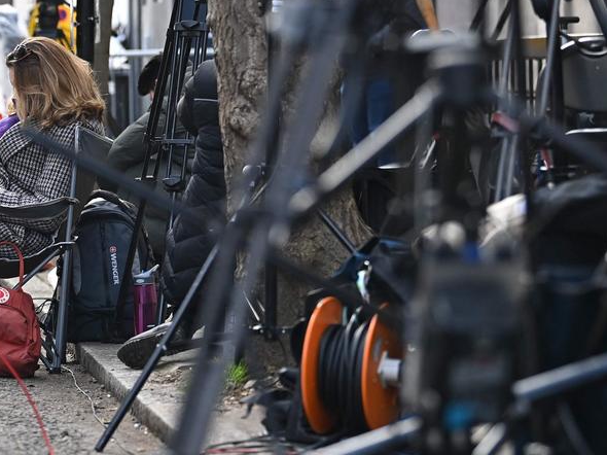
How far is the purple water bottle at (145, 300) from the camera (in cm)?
1598.4
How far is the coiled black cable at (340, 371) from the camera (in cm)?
1028.9
